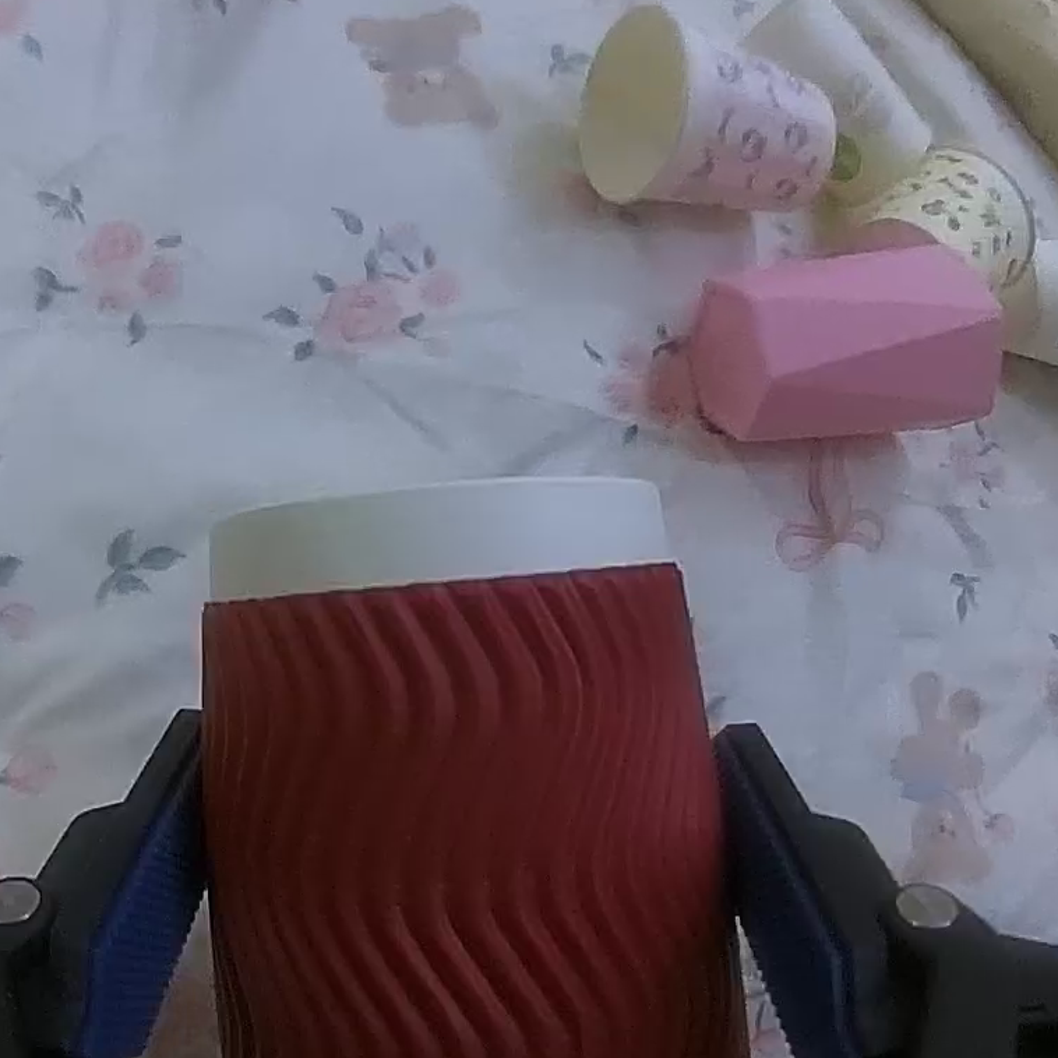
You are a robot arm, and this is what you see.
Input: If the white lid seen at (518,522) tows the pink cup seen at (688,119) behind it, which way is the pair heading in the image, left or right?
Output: left
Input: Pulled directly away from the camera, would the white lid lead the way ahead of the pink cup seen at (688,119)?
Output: no
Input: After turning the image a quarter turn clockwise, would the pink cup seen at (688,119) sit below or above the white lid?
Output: below
